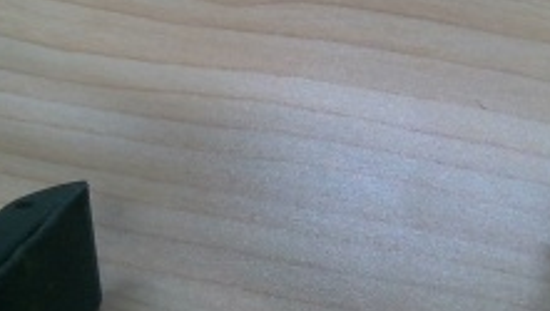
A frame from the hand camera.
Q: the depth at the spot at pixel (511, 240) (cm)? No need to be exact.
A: Estimated at 13 centimeters.
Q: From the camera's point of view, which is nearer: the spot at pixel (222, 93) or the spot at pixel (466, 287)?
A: Closer: the spot at pixel (466, 287)
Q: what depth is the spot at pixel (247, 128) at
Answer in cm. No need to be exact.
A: About 14 centimeters from the camera.
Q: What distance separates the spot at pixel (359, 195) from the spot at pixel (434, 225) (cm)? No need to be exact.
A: The distance is about 2 centimeters.
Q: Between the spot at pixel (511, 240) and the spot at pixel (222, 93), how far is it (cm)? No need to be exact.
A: I'd say 8 centimeters.
